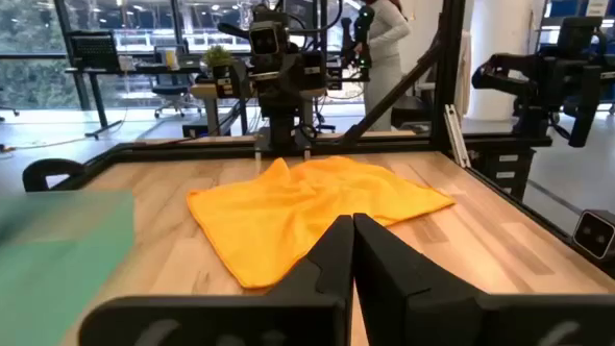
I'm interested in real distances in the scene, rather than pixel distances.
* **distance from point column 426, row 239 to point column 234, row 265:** 9 inches
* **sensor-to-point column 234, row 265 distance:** 14 inches
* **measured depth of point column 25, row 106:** 134 inches
